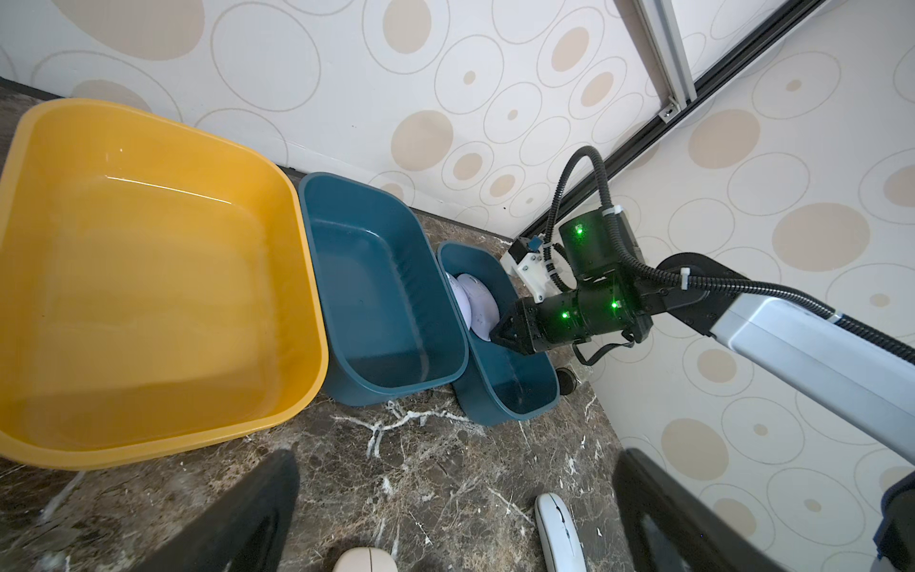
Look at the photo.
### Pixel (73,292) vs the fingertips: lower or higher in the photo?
Higher.

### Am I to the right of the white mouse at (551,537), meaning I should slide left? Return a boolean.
False

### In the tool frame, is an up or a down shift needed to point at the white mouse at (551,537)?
Down.

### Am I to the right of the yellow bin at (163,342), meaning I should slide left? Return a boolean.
True

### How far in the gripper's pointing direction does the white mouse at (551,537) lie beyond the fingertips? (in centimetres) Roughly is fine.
14 centimetres.

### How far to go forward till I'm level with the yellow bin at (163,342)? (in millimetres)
130 millimetres.

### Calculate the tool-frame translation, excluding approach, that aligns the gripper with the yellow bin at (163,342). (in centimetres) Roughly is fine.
Left by 21 centimetres, down by 5 centimetres.

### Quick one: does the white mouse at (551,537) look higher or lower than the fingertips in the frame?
Lower.

